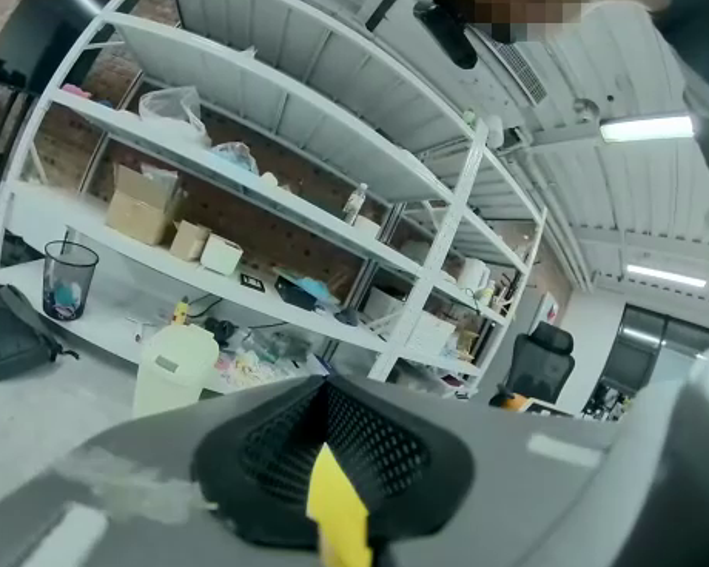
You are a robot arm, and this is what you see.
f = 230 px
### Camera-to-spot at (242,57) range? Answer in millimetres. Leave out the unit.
559

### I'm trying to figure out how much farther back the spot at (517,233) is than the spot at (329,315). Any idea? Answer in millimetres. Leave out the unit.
1366

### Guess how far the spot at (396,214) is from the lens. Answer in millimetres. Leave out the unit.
1666

